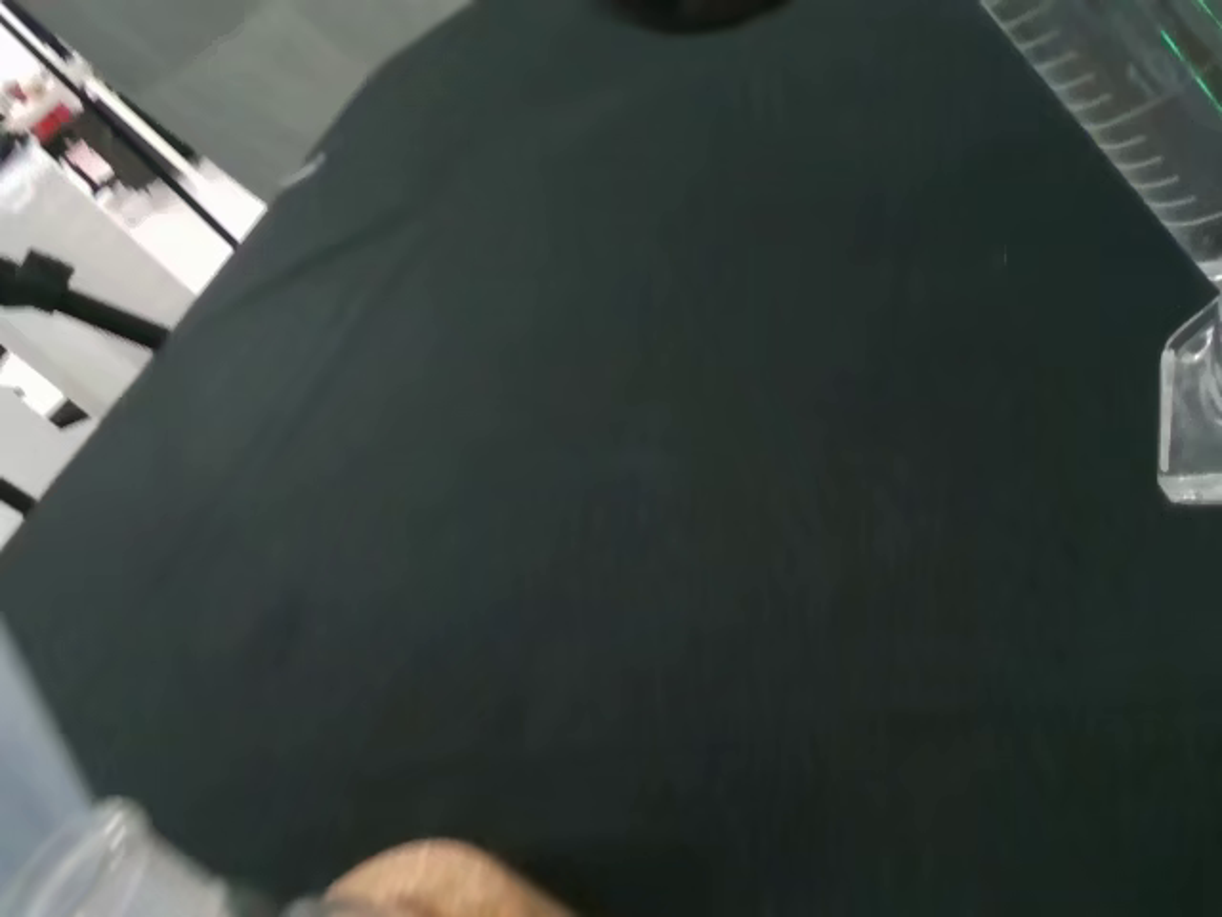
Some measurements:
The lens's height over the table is 17.0 cm.
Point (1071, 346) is 0.0 cm above the table.
